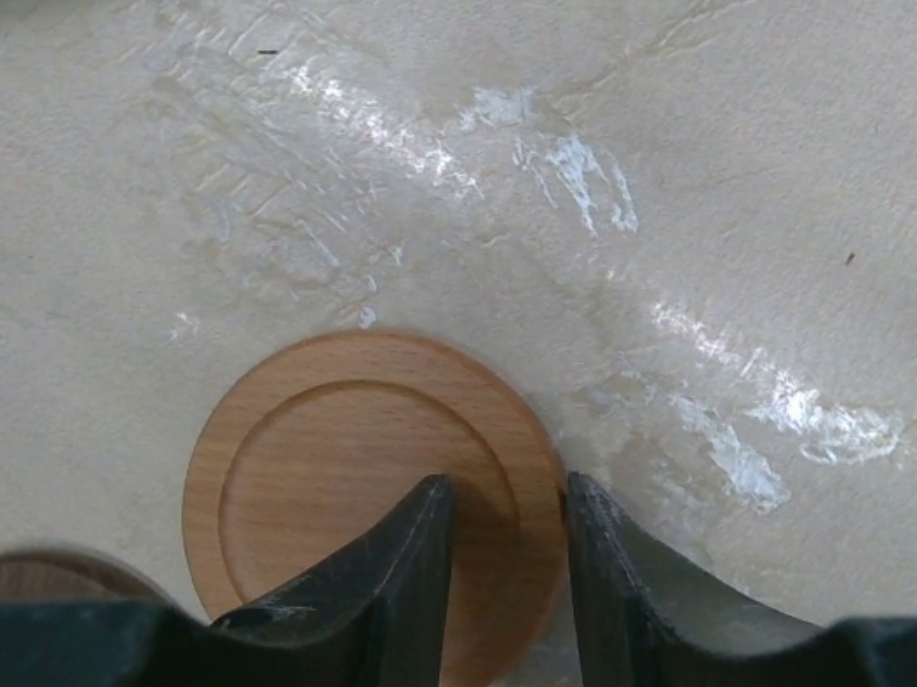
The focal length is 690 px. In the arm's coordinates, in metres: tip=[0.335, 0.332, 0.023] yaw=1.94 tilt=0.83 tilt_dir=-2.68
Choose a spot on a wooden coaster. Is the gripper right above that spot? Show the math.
Wooden coaster: pixel (347, 417)
Where the gripper would land: (508, 487)
Error right in the picture ≈ -0.037 m
Error up in the picture ≈ 0.015 m
Picture right, in the arm's axes = (cos(yaw), sin(yaw)) = (cos(1.94), sin(1.94)) = (-0.361, 0.933)
Picture up, in the arm's axes = (-sin(yaw), cos(yaw)) = (-0.933, -0.361)
Move = error right × picture right + error up × picture up = -0.037 × (-0.361, 0.933) + 0.015 × (-0.933, -0.361) = (-0.001, -0.040) m
New position = tip + move = (0.335, 0.332) + (-0.001, -0.040) = (0.334, 0.292) m
Distance to move = √((-0.001)² + (-0.040)²) = 0.040 m
Lined up (within 0.02 m)? 0.040 ≥ 0.02, so no
